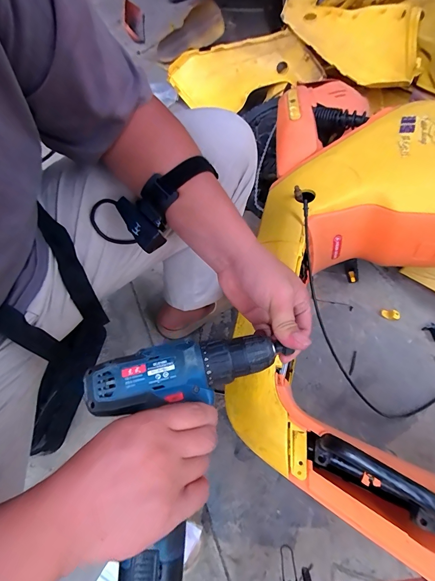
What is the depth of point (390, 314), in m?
0.78
